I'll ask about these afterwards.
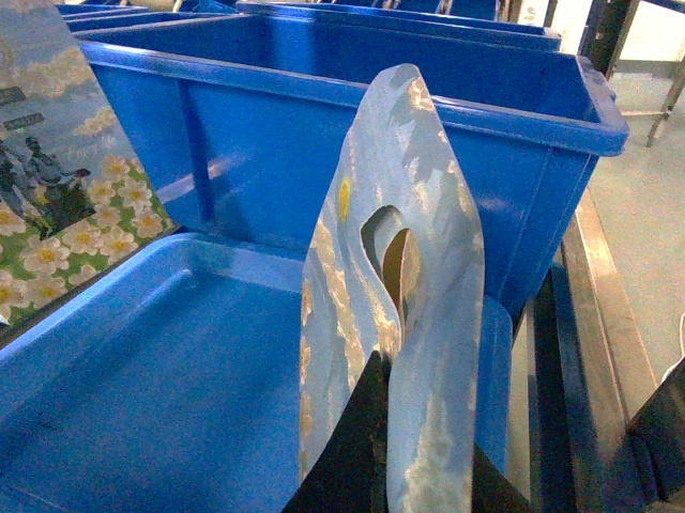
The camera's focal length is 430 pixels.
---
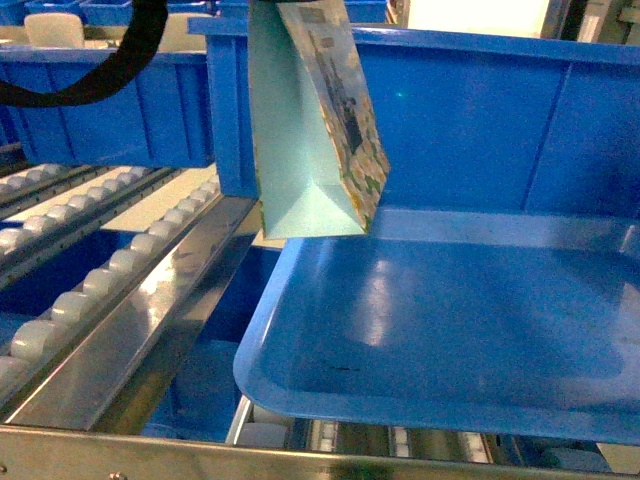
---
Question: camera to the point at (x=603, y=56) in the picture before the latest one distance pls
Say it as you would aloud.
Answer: Sixty-seven centimetres

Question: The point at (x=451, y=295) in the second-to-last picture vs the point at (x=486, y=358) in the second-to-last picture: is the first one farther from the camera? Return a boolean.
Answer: False

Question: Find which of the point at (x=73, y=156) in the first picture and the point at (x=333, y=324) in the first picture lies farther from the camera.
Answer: The point at (x=73, y=156) in the first picture

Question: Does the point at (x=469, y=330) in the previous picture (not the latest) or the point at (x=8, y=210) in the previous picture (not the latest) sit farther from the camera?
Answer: The point at (x=8, y=210) in the previous picture (not the latest)

